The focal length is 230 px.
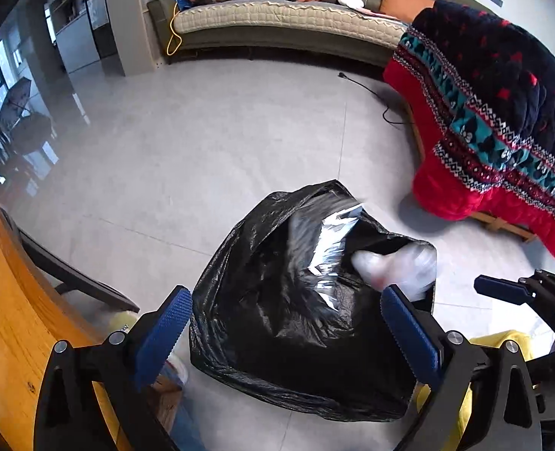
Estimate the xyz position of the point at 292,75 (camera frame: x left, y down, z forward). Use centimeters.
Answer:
(-7.5, -82.3, 109.1)

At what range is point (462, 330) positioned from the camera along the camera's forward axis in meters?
0.459

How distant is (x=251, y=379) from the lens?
0.263 metres

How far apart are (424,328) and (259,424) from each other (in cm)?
50.8

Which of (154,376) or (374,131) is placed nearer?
(154,376)

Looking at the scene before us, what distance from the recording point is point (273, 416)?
38.4 centimetres

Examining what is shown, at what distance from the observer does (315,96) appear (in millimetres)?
973

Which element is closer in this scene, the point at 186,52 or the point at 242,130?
the point at 242,130

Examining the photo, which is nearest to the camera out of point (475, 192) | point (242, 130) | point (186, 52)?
point (475, 192)

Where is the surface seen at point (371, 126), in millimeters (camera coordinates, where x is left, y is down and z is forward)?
(-391, -420, 866)

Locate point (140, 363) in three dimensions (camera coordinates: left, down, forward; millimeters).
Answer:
(46, 45, 57)

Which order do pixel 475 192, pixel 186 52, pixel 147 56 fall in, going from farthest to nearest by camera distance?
pixel 186 52
pixel 147 56
pixel 475 192

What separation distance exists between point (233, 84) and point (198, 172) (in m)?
0.636

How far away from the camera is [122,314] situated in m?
0.449

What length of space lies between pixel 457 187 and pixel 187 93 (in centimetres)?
122.7

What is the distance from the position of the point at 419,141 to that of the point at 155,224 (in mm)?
959

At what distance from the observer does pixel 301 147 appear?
2.560 feet

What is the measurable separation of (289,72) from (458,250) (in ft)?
3.898

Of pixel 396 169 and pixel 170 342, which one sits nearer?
pixel 170 342

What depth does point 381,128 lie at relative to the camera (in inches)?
33.90

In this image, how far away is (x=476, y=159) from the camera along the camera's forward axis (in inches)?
14.05

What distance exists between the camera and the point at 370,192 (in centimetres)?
68.5

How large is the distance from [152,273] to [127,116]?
924mm
